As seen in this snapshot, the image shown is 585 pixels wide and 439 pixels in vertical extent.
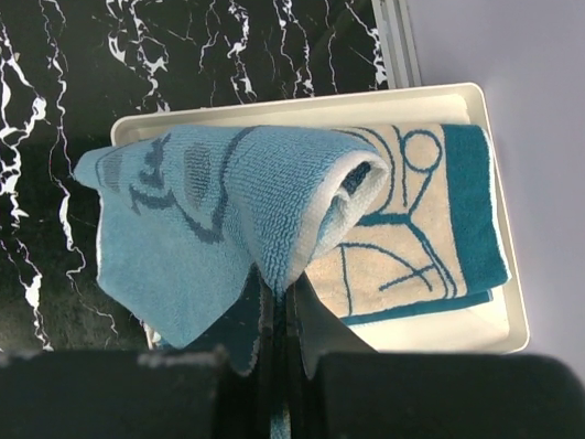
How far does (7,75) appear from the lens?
37.1 cm

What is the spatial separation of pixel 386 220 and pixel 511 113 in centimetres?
16.7

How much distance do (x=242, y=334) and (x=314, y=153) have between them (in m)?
0.061

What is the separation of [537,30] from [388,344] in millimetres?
324

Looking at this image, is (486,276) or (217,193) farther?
(486,276)

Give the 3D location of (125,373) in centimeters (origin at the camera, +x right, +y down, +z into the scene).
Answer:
(-1.3, 1.2, 3.3)

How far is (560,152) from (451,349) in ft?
0.721

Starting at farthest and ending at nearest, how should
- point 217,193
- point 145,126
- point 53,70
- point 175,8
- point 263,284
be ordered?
point 175,8 > point 53,70 > point 145,126 > point 217,193 > point 263,284

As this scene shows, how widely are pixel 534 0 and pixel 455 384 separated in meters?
0.456

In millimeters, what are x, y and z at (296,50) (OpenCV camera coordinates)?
(4, -178, 452)

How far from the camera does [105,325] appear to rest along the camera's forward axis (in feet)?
1.262

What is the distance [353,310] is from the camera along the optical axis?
40.8 cm

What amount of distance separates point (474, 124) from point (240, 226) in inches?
15.56

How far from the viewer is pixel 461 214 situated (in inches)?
17.50

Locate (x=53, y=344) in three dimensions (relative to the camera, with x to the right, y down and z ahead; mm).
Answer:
(-210, 110, 372)

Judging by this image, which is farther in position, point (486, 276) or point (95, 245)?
point (486, 276)

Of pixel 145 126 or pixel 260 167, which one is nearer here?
pixel 260 167

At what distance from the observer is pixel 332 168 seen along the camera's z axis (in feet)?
0.401

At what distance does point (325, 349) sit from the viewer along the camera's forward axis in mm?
78

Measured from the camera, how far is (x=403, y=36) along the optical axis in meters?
0.507

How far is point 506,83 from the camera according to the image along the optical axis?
16.97 inches

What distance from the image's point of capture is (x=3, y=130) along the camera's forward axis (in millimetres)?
369

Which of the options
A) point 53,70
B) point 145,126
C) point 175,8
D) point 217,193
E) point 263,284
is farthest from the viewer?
point 175,8
